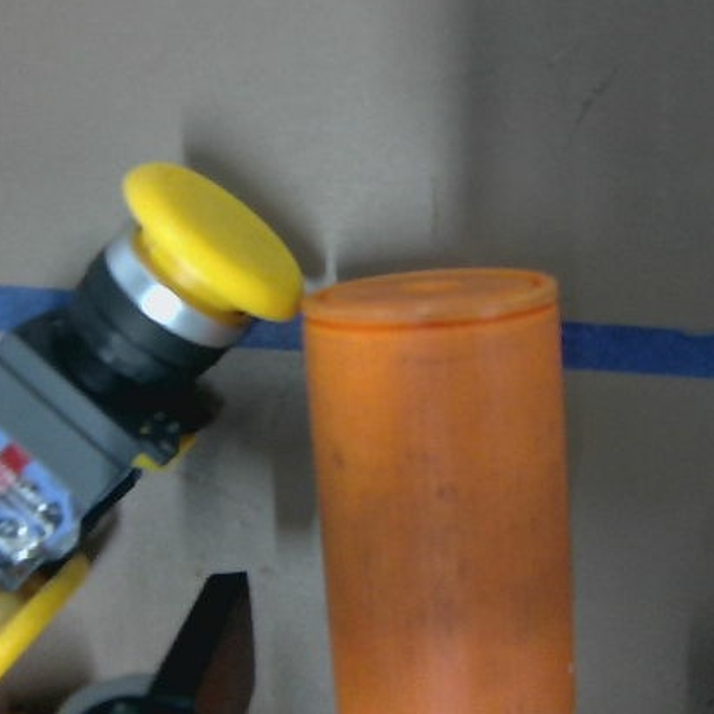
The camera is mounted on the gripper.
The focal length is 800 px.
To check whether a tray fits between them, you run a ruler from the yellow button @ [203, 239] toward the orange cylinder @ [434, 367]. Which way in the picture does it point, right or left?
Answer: Right.
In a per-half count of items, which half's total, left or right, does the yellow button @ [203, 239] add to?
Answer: Left.
